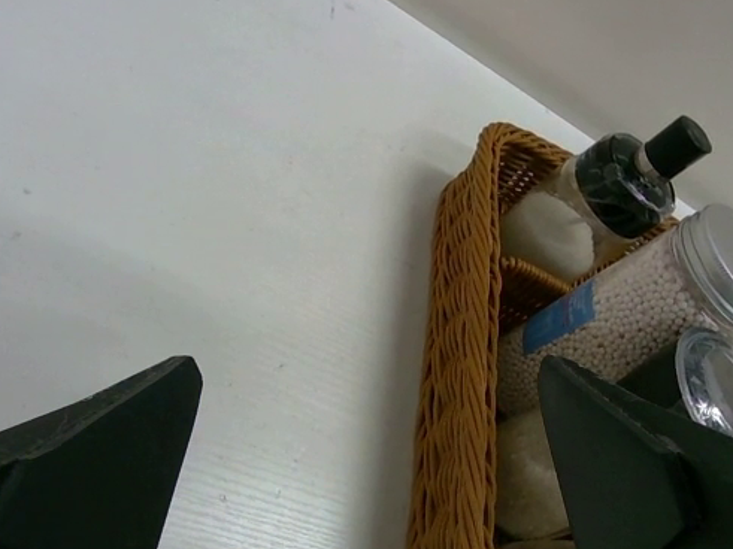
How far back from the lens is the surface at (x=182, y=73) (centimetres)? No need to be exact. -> The camera is 35 cm from the surface at (x=182, y=73).
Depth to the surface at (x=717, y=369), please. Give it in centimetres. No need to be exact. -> Maybe 21 cm.
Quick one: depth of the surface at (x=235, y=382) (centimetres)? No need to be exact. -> Approximately 27 cm.
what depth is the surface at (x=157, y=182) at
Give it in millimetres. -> 306 mm.
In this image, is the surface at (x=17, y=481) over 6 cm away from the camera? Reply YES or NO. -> YES
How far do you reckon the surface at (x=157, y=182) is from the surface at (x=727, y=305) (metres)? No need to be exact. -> About 0.27 m, straight-line.
